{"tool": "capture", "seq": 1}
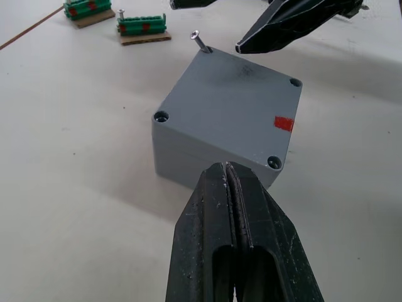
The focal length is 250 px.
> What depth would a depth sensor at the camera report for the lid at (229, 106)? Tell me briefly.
5.3 inches, roughly.
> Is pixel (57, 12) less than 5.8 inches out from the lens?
no
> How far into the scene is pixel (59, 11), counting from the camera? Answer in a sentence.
Its depth is about 10.2 inches.
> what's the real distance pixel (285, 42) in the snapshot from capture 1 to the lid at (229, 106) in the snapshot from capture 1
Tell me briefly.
Estimated: 2.3 inches.
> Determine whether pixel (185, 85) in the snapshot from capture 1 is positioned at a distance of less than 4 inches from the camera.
no
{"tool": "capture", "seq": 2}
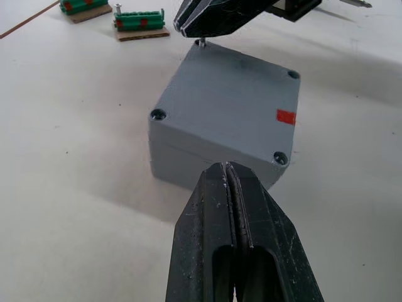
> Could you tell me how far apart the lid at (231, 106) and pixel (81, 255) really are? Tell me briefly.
Just about 4.5 inches.
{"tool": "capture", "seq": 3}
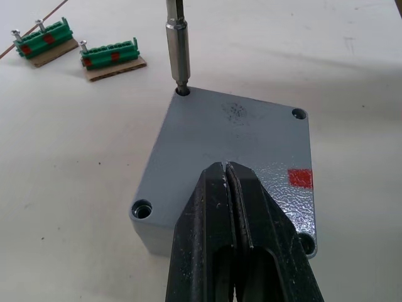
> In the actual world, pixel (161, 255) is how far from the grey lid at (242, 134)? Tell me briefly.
3.1 inches
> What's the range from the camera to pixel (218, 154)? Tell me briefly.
Estimated at 4.4 inches.
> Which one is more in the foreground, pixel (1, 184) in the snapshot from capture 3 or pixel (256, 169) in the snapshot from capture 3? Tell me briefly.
pixel (256, 169) in the snapshot from capture 3
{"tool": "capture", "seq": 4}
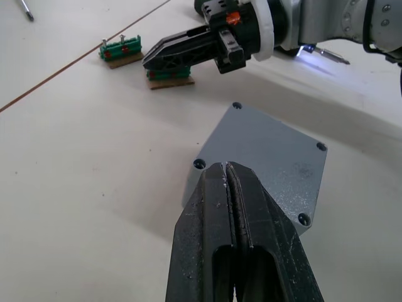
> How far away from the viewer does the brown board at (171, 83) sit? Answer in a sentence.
The depth is 10.4 inches.
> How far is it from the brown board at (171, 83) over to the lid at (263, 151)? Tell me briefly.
Somewhere around 5.8 inches.
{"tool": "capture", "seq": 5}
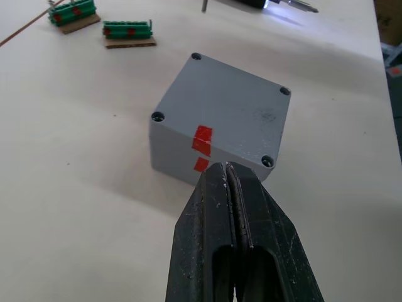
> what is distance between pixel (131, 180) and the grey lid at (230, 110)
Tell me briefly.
Approximately 3.4 inches.
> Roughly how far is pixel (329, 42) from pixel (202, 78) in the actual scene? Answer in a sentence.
It's about 10.0 inches.
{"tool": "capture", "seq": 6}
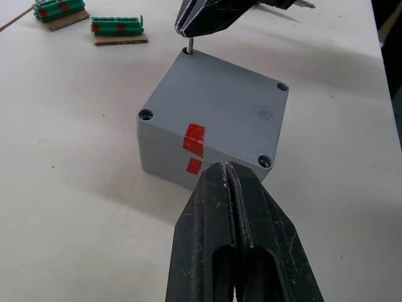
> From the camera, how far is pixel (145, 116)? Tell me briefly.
Maybe 5.3 inches.
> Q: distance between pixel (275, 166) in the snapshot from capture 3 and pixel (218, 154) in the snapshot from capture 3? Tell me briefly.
Around 1.0 inches, point to point.
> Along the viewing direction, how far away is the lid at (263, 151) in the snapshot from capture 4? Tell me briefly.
About 6.2 inches.
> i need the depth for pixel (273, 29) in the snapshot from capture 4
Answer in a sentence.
Its depth is about 8.4 inches.
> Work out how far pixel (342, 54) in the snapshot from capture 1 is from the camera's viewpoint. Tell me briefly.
11.6 inches from the camera.
